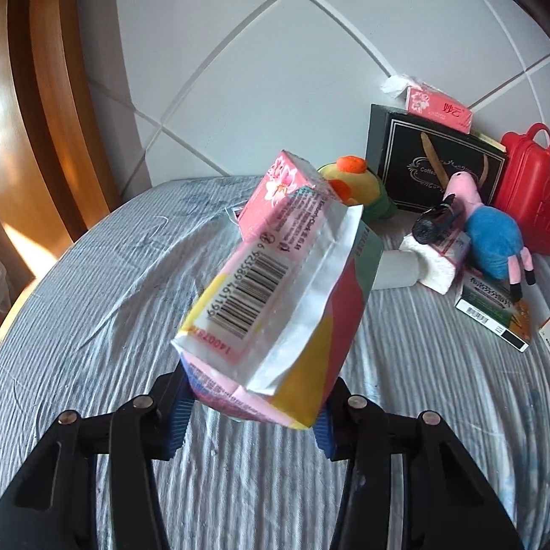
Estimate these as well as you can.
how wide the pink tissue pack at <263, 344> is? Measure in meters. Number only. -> 0.048
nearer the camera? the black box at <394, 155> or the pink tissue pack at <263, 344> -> pink tissue pack
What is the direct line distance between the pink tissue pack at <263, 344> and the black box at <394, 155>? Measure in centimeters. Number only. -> 42.5
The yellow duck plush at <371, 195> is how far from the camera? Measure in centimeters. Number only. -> 31.1
